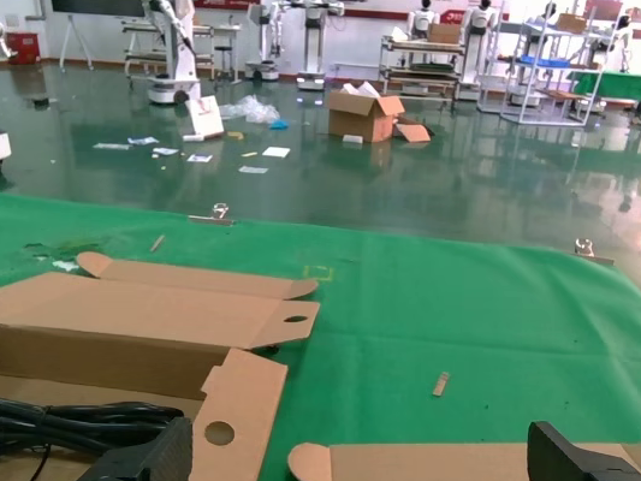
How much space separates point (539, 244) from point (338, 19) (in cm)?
399.0

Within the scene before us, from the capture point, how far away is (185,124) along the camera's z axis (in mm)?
4163

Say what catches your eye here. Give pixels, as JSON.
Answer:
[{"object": "cord", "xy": [53, 427]}]

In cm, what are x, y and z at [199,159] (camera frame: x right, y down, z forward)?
(-87.3, -58.6, 340.3)

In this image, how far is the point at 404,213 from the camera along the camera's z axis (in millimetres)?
2795

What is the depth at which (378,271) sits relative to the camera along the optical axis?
0.634 m

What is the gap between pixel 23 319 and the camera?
16.79 inches

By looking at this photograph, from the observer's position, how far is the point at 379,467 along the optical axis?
35.5cm

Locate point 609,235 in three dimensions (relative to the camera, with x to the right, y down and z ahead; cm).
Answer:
(163.1, -3.0, 260.3)

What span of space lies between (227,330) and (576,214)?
2948 millimetres

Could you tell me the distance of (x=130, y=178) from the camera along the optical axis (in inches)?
119.47

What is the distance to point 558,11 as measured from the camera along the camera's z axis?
4.848 m

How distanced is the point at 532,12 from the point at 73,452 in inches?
231.51

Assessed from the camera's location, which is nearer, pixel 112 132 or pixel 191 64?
pixel 112 132

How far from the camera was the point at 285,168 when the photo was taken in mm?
3336

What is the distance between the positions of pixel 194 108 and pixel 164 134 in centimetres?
36.2

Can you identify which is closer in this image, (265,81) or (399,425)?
(399,425)

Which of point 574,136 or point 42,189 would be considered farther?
point 574,136
